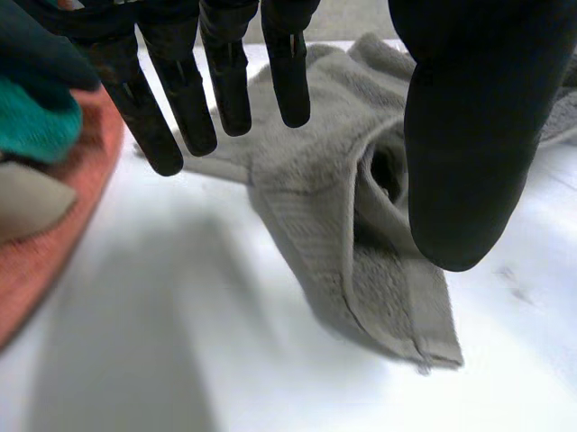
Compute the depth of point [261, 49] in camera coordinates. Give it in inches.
Estimated at 26.8 inches.
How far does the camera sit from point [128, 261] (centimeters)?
It's 23.4 centimeters away.
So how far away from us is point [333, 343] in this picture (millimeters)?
About 214 millimeters.
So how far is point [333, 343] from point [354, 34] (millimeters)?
It's about 772 millimeters.
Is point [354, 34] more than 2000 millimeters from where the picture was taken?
No
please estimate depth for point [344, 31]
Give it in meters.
Estimated at 0.782 meters.
